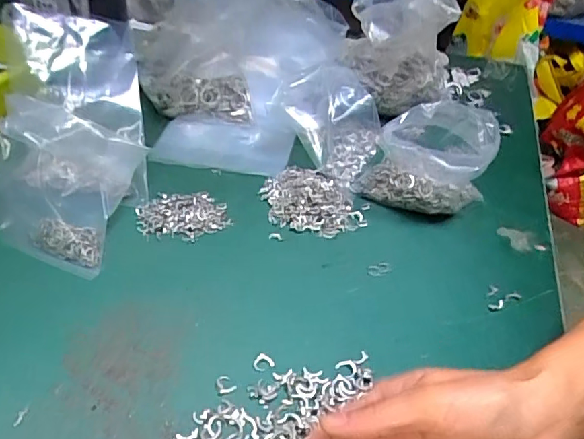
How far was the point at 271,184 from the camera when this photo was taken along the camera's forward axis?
52.8cm

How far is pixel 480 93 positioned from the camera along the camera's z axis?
73.2 centimetres

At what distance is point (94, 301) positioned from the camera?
1.325 feet

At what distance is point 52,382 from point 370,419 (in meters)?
0.23

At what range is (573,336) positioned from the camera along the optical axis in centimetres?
29.4

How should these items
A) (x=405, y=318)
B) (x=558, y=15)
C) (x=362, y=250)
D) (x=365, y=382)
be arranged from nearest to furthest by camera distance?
(x=365, y=382) → (x=405, y=318) → (x=362, y=250) → (x=558, y=15)

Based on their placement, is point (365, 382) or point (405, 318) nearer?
point (365, 382)

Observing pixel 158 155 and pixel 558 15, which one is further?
pixel 558 15

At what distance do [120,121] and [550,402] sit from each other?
17.98 inches

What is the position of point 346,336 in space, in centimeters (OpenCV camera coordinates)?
(4.2, 9.1, 39.0)

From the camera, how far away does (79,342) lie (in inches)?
14.71

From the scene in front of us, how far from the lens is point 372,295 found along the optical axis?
0.43 m

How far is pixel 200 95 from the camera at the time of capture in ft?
2.09

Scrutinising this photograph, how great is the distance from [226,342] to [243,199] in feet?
0.58

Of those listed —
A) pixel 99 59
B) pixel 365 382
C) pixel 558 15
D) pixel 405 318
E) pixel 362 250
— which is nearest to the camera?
pixel 365 382

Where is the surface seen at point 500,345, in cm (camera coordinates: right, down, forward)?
(16.6, 10.0, 40.0)

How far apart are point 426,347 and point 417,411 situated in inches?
5.95

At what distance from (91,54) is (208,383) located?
1.342 feet

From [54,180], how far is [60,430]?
25.6cm

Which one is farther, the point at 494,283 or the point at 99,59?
the point at 99,59

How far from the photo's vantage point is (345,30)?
0.79 meters

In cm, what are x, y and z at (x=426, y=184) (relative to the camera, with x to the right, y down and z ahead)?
(13.2, -3.4, 49.2)

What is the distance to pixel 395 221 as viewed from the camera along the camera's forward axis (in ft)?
1.66
